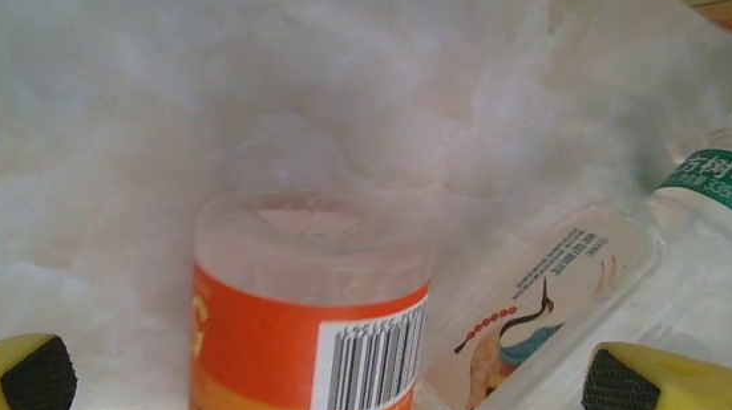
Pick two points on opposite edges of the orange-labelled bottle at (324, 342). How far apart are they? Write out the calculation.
Physical span: about 5.2 cm
Opposite edges: (192, 338), (419, 345)
Span in the image = sqrt((419 - 192)^2 + (345 - 338)^2) = 227 px
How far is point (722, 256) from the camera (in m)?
0.154
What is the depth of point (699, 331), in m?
0.152
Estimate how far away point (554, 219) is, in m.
0.190
